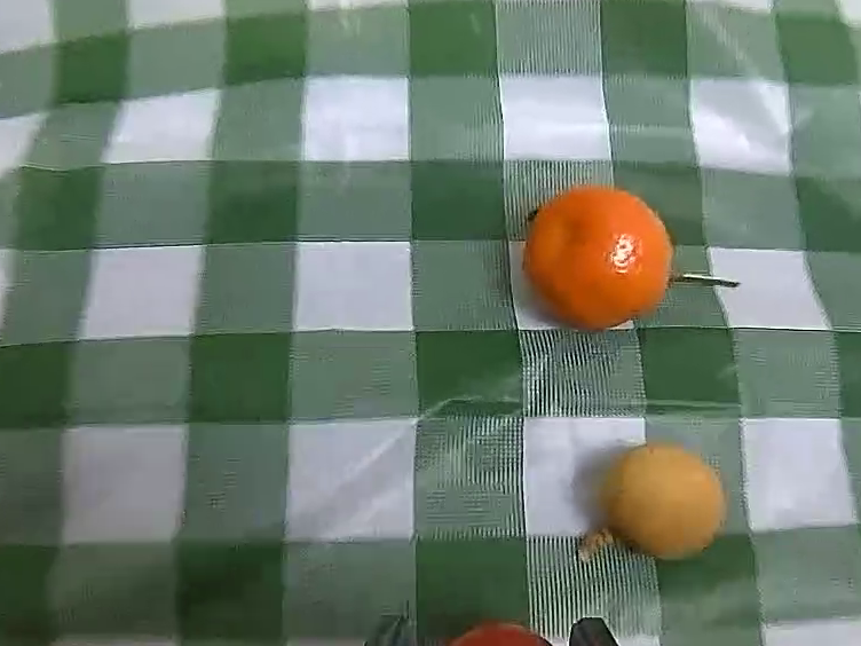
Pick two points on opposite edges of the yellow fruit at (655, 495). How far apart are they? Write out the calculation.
Real size ≈ 2.9 cm
Edges: (650, 557), (661, 442)
Size in pixels = √((661 - 650)² + (557 - 442)²) = 116 px
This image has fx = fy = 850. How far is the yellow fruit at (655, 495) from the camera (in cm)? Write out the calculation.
Distance = focal length × real size / size in pixels = 850 × 2.9 / 116 = 21.2 cm
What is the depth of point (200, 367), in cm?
22.3
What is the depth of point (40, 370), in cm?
21.7
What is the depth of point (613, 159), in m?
0.259
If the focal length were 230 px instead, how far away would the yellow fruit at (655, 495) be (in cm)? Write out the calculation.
Distance = focal length × real size / size in pixels = 230 × 2.9 / 116 = 5.8 cm
